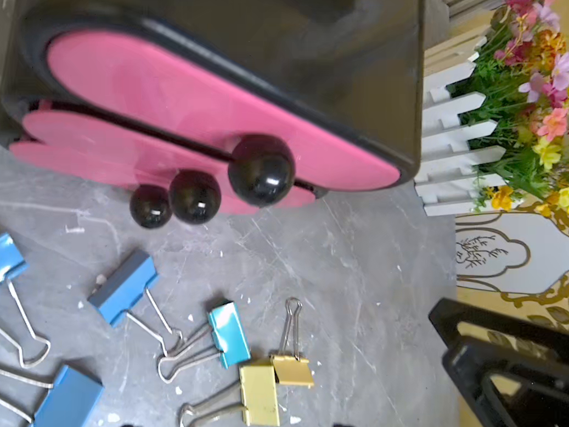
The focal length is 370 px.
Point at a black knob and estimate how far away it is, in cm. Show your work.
Location: (193, 187)
Edge pixels: (170, 197), (220, 197)
Apparent size = 220 − 170 = 50 px
Physical size ≈ 2.8 cm
Depth = focal length × physical size / apparent size = 370 × 2.8 / 50 = 20.7 cm
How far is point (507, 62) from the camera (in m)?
0.396
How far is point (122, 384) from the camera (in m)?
0.277
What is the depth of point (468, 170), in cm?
48.3
